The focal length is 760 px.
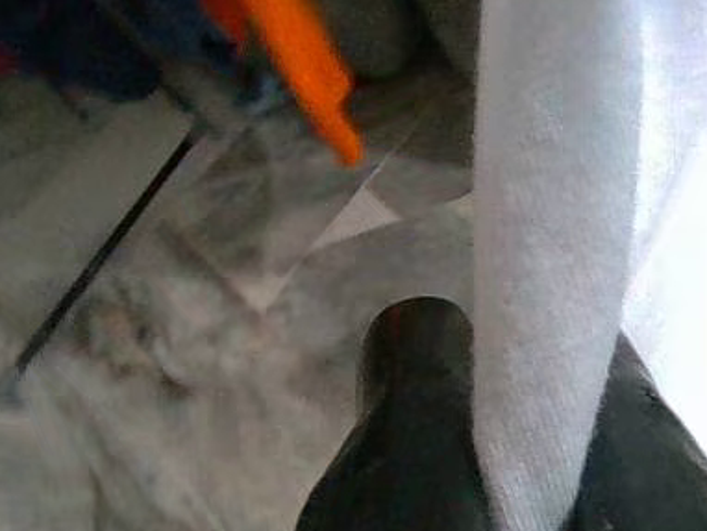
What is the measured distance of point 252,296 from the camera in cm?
106.5

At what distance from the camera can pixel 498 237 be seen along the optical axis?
0.200ft

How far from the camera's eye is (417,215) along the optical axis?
1.047 metres

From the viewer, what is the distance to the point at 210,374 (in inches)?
39.79

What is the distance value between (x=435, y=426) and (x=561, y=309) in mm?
14

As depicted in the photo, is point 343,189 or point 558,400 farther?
point 343,189

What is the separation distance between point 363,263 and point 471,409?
966 millimetres

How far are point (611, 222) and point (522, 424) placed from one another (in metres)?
0.018

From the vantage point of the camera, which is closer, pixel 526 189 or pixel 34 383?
pixel 526 189

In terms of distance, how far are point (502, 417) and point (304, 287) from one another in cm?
98.4

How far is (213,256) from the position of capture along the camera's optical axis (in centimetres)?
114.3

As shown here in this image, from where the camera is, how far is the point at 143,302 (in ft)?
3.738

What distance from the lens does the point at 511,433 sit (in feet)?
0.191

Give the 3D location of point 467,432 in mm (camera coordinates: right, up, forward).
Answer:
(9, -14, 60)

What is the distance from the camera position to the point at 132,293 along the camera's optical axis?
3.801 ft

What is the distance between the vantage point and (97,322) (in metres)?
1.148

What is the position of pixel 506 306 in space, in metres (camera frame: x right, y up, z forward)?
(0.012, -0.003, 0.060)

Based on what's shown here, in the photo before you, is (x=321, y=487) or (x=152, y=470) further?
(x=152, y=470)

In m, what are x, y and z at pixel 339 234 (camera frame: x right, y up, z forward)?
(-0.019, 0.044, 1.078)

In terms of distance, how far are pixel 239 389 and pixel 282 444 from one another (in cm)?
10.7
